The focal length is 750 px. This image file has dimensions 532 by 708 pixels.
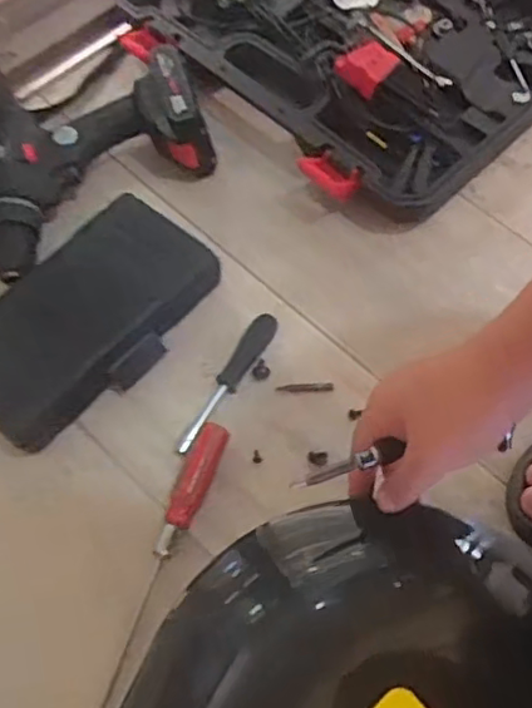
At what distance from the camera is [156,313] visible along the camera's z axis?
0.643 metres

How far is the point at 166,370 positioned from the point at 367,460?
28.4 cm

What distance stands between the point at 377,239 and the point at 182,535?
0.327 m

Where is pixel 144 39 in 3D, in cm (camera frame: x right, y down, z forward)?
(-11.3, -30.3, 78.1)

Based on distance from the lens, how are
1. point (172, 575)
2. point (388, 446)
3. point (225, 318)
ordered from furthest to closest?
point (225, 318) → point (172, 575) → point (388, 446)

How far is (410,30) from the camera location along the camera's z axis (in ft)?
2.626

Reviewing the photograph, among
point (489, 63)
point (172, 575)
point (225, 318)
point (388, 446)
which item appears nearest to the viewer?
point (388, 446)

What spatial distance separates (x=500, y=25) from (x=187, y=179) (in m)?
0.380

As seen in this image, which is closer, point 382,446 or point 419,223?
point 382,446

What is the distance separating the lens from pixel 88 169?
73.7cm

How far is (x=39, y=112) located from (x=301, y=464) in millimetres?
435

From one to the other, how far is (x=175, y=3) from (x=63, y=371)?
1.350ft

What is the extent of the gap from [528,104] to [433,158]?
0.105 m

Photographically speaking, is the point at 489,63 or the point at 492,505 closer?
the point at 492,505

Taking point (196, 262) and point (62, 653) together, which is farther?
point (196, 262)

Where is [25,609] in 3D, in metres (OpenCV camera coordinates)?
(-0.180, 0.196, 0.589)

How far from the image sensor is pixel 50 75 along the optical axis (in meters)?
0.818

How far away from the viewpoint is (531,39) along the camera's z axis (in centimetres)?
79.9

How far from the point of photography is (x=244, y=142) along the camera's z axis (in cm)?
78.9

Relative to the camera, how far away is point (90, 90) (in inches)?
31.73

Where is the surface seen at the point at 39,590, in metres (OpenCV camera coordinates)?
(-0.171, 0.184, 0.595)

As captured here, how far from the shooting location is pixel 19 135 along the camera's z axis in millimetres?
714

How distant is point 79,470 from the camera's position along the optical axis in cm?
62.1
